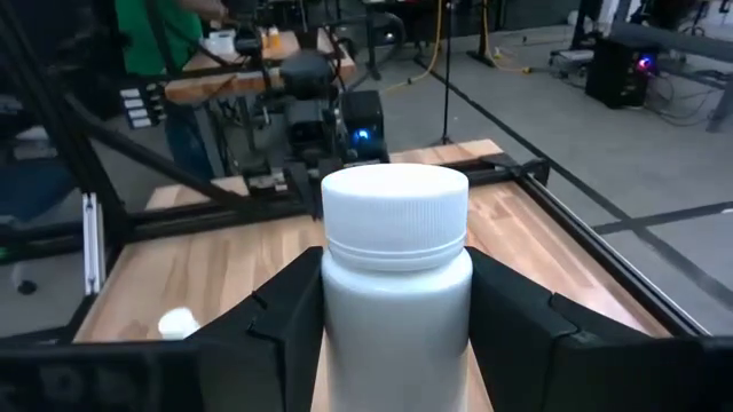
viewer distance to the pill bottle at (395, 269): 79 millimeters
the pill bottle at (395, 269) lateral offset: left by 4 millimeters
